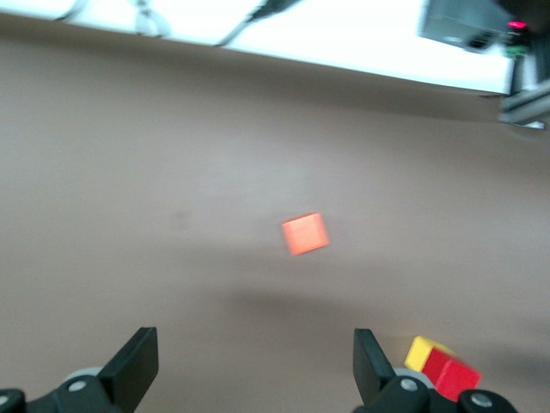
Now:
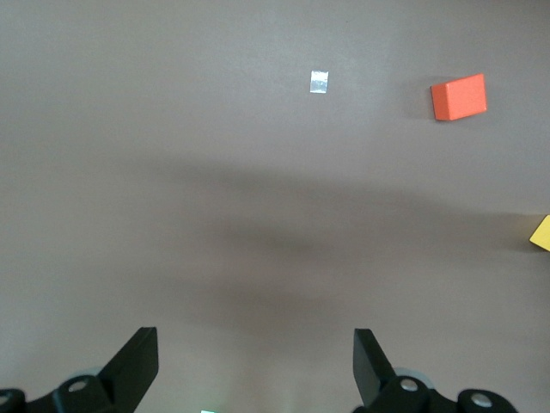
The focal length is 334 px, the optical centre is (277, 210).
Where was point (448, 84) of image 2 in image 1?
[287, 223]
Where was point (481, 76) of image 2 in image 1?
[318, 214]
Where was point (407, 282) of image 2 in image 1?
out of view
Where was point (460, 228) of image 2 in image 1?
[334, 354]
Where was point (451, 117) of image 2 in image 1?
[299, 251]
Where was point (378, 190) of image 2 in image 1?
[247, 320]
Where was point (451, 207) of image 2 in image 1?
[322, 333]
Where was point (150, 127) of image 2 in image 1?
[20, 269]
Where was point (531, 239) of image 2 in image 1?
[407, 361]
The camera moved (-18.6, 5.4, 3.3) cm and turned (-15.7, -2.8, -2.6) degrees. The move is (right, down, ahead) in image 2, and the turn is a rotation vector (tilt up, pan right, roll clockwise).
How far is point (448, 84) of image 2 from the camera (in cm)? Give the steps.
Same point in image 1: (287, 223)
Lens distortion: small
With the camera's turn undone = (287, 223) rotated by (15.7, 2.8, 2.6) degrees = (305, 131)
Disparity in x = 305 - 448 = -143 px
Pixels from centre = 305 - 277 = 28 px
Depth = (focal length * move right - pixels from centre * move ahead) / disparity = (334 * (-18.6) - 28 * 3.3) / (-143) = (-6212.4 - 92.4) / (-143) = -6304.8 / (-143) = 44.1 cm
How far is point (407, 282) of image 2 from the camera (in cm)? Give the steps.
Same point in image 1: out of view, so can't triangulate
Depth by eye: about 57.1 cm
